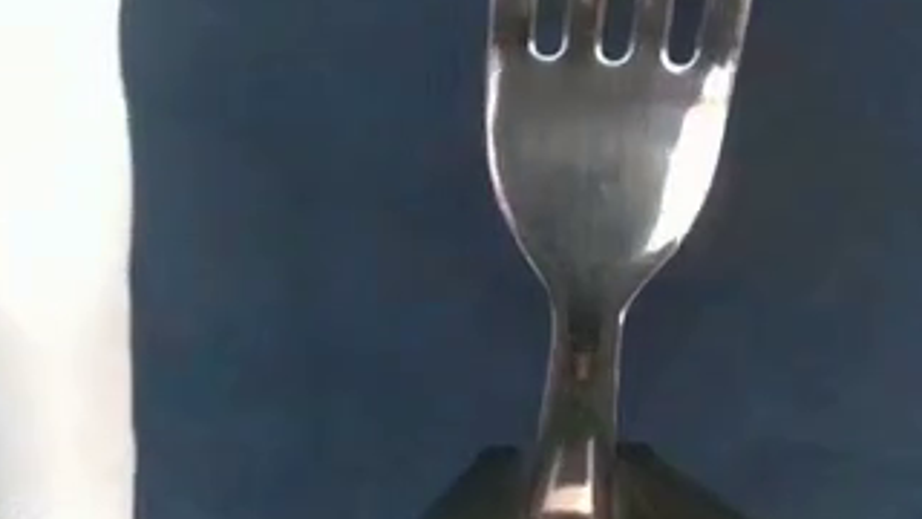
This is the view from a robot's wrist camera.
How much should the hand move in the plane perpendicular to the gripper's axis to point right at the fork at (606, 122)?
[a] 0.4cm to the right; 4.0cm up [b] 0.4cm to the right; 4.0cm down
[a] 0.4cm to the right; 4.0cm up
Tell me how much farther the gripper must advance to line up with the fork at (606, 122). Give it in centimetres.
0.6cm
